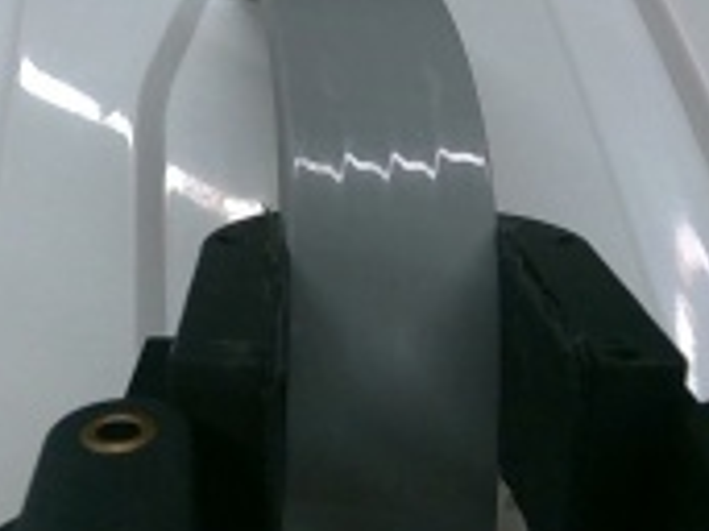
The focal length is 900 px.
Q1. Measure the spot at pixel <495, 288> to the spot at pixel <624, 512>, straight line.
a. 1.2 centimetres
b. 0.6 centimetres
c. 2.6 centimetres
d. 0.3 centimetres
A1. c

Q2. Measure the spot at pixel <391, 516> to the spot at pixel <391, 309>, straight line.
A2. 2.1 centimetres

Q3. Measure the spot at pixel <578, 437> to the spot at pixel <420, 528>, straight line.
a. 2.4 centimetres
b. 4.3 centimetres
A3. a

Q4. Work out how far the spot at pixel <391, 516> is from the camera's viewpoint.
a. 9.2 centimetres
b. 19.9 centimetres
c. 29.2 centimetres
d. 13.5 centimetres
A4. a

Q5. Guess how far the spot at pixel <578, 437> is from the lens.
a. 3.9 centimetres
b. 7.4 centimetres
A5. b

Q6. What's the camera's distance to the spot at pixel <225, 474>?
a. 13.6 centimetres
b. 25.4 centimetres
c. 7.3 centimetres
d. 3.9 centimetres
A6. c

